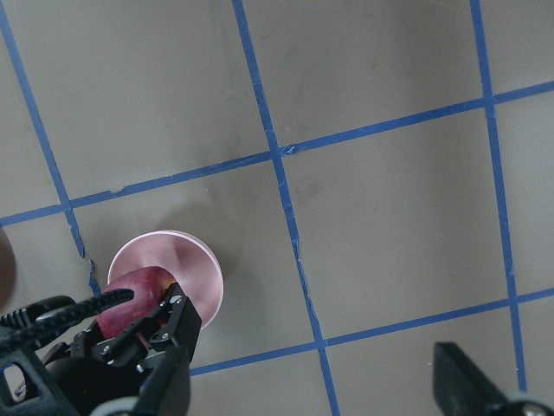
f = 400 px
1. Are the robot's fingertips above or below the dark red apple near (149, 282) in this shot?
below
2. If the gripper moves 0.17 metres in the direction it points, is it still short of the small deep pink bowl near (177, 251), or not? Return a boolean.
true
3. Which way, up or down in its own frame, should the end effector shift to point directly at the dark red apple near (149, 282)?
down
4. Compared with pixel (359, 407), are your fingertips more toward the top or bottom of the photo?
top
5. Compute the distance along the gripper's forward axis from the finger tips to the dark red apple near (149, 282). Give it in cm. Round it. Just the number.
19
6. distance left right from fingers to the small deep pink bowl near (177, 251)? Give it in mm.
left 129
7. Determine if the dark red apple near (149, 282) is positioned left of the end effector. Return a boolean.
true
